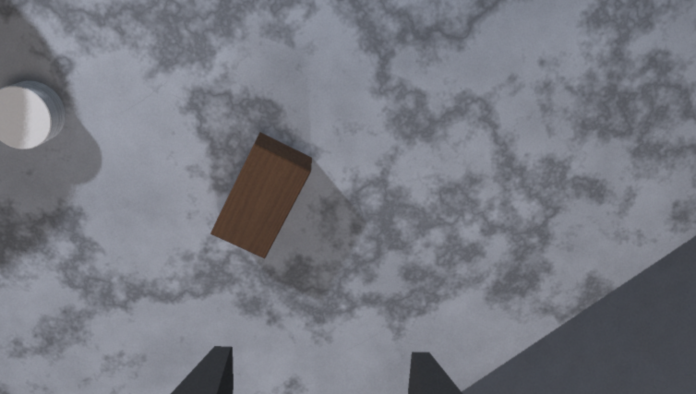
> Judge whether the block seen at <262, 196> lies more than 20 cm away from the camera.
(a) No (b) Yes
(b) Yes
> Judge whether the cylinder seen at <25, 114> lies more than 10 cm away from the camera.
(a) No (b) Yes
(b) Yes
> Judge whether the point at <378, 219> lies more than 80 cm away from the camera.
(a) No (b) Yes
(a) No
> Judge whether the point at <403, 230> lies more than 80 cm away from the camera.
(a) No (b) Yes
(a) No
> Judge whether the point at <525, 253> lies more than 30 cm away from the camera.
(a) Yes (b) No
(a) Yes
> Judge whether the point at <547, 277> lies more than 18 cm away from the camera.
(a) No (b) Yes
(b) Yes
